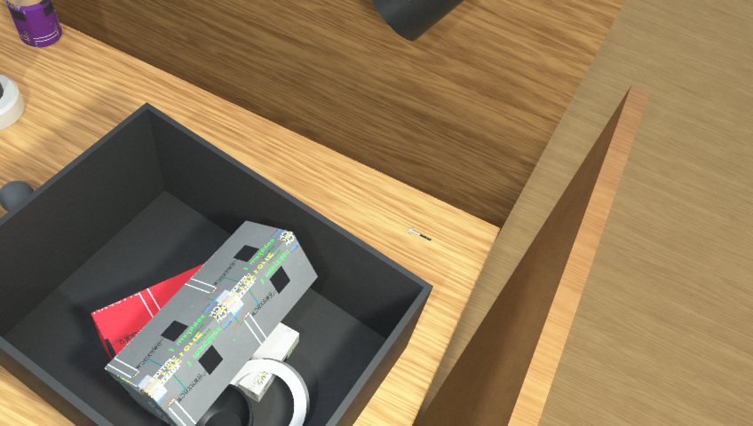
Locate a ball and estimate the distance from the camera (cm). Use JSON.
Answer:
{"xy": [13, 193], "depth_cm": 85.5}

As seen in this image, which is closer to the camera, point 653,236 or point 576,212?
point 576,212

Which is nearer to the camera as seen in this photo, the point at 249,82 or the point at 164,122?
the point at 164,122

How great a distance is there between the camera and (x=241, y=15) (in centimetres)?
108.9

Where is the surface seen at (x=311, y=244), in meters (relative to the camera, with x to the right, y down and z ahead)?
(-0.076, 0.037, 0.793)

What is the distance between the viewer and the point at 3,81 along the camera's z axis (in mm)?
958

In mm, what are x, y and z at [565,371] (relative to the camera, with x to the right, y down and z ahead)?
(489, 410, 1756)

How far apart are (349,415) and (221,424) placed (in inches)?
5.85

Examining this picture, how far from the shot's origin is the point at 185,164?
2.755 feet

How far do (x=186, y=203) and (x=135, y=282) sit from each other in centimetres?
13.0

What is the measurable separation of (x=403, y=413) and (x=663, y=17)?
233.3cm

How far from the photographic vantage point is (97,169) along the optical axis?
775mm

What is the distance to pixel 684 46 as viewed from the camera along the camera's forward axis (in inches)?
100.06

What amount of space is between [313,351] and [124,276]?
10.15 inches

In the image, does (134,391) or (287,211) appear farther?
(287,211)

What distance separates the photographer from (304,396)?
74.3 cm

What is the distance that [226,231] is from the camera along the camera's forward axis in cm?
90.8

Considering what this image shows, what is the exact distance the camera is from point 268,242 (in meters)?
0.703
